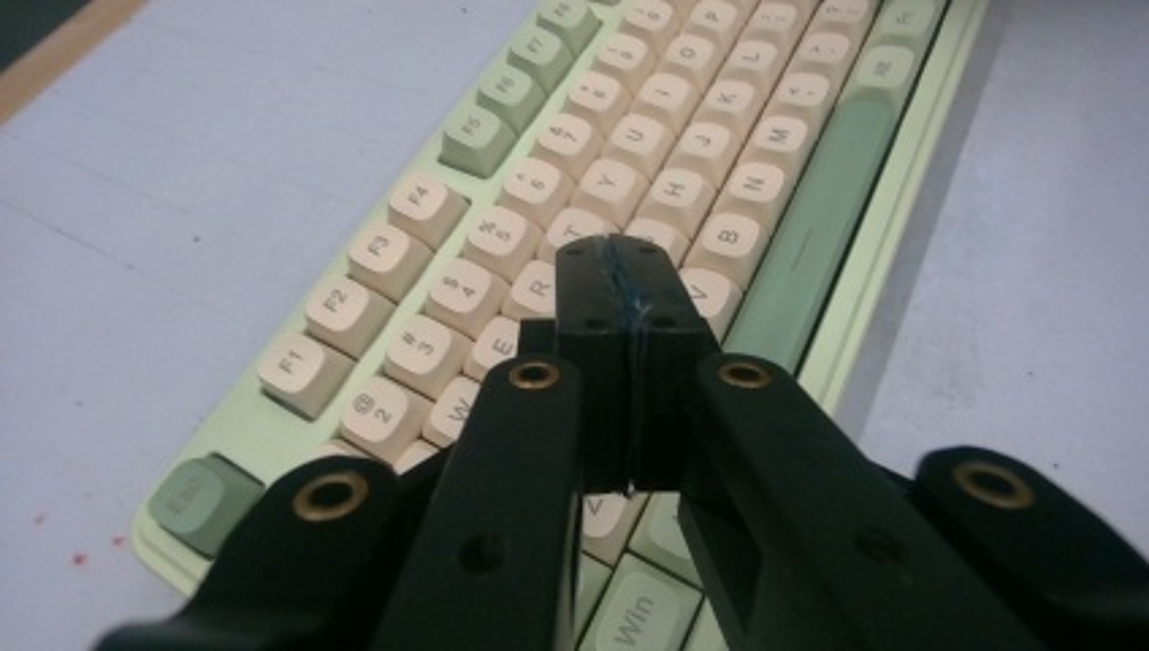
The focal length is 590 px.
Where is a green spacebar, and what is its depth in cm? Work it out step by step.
Position in the image: (784, 302)
Edge pixels: (785, 217), (848, 244)
Size in the image = sqrt((848 - 785)**2 + (244 - 217)**2) = 69 px
Actual size ~ 1.7 cm
Depth = focal length * actual size / size in the image = 590 * 1.7 / 69 = 14.5 cm
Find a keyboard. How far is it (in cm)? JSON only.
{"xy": [716, 128], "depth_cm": 17.0}
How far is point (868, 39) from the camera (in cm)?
18.1
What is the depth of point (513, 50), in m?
0.189
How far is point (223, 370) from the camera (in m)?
0.199
